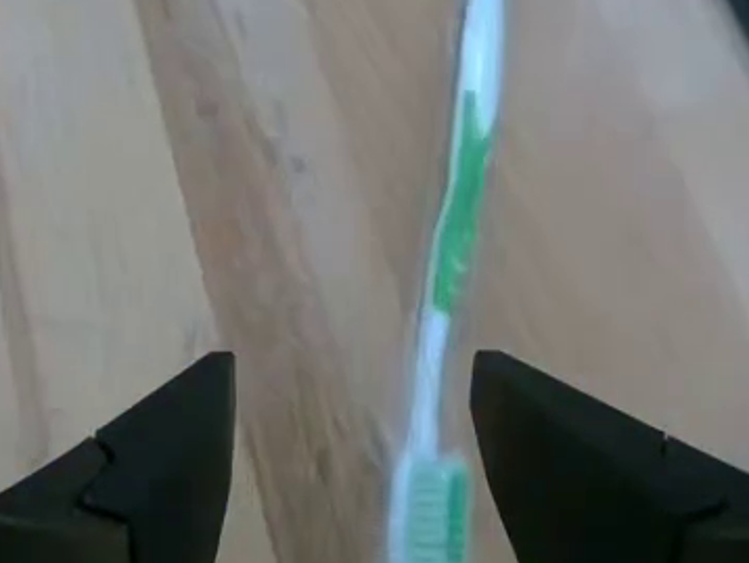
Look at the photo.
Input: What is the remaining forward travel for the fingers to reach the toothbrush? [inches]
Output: The toothbrush is 1.1 in ahead.
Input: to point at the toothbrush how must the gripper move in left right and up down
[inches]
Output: Move 0.9 in to the right and 1.9 in down to align with the toothbrush.
